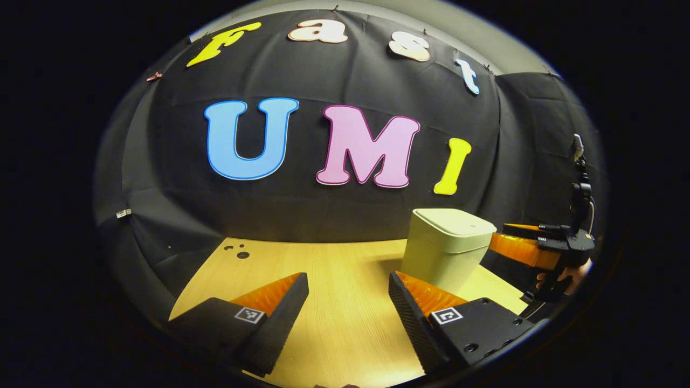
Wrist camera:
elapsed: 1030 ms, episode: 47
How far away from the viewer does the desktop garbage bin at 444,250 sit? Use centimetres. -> 31.0
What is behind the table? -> A black cloth backdrop with colourful letters on it hangs behind the table.
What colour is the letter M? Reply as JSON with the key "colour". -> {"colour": "pink"}
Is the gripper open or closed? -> It is open.
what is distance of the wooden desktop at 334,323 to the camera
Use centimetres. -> 31.8
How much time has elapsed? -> 1030 ms
